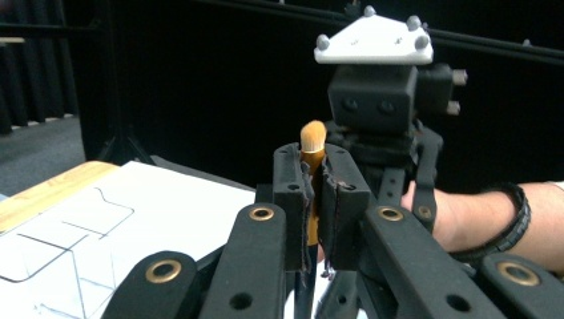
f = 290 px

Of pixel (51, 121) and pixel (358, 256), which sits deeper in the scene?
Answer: Pixel (51, 121)
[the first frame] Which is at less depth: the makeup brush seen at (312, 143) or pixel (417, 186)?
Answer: The makeup brush seen at (312, 143)
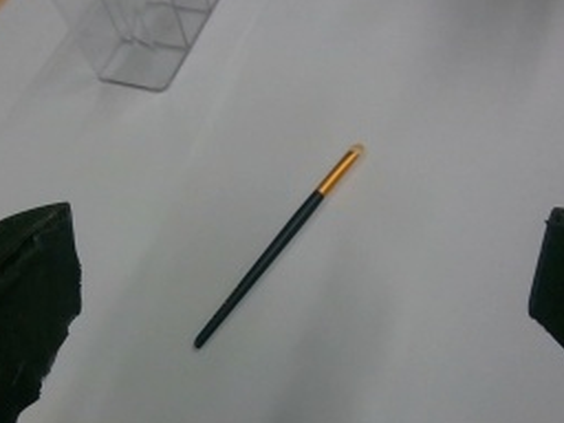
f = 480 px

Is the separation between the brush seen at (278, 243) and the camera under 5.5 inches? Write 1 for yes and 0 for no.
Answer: 0
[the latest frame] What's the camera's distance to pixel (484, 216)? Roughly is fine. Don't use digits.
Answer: Eleven inches
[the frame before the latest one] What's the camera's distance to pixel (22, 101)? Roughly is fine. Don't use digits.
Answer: Seventy-nine inches
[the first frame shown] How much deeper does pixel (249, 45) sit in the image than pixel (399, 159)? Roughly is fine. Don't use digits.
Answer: Thirty-eight inches
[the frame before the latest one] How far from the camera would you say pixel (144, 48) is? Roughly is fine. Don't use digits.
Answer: Forty-nine inches
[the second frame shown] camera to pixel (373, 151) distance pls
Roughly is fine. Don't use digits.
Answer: Twelve inches
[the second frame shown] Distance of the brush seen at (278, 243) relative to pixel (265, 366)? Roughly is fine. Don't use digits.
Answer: Three inches
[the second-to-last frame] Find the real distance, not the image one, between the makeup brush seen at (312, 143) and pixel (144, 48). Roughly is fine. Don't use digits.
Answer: Fifty-five inches
